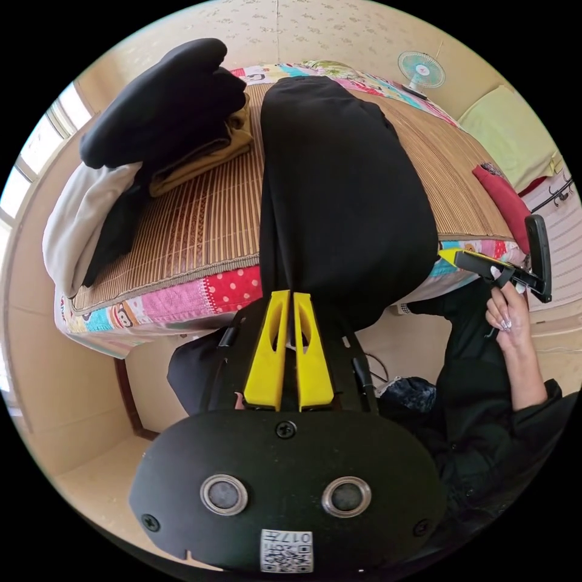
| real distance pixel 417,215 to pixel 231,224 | 29.7 cm. |
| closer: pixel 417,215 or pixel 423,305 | Pixel 417,215. |
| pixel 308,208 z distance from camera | 21.6 cm. |
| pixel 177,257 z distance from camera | 22.2 cm. |
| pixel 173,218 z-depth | 24.3 cm. |
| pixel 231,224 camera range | 23.0 cm. |
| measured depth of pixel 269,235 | 20.2 cm. |
